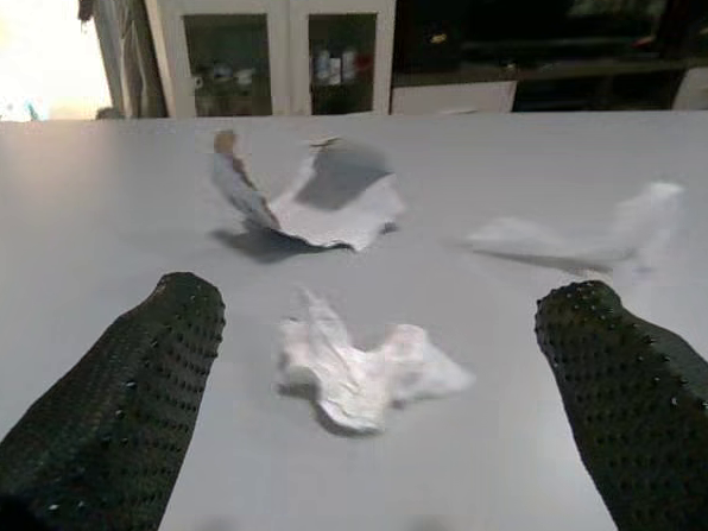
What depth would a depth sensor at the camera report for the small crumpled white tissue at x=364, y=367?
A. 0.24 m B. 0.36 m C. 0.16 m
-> A.
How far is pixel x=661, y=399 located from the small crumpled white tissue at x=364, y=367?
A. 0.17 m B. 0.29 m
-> A.
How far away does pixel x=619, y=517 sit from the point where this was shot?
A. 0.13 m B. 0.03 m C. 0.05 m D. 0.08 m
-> D.
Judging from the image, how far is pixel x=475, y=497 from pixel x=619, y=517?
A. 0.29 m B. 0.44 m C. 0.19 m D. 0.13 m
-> D.
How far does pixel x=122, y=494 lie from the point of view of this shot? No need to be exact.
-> 0.06 m
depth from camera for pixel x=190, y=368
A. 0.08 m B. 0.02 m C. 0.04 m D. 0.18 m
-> A.
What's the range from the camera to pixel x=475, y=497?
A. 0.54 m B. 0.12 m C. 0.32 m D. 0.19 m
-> D.
